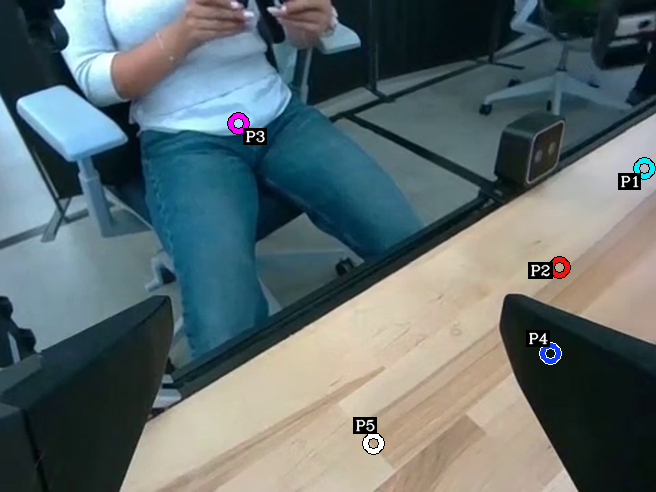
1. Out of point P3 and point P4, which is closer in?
point P4
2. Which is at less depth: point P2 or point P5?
That would be point P5.
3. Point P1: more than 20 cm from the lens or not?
Yes
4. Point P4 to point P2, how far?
Roughly 23.8 cm in a straight line.
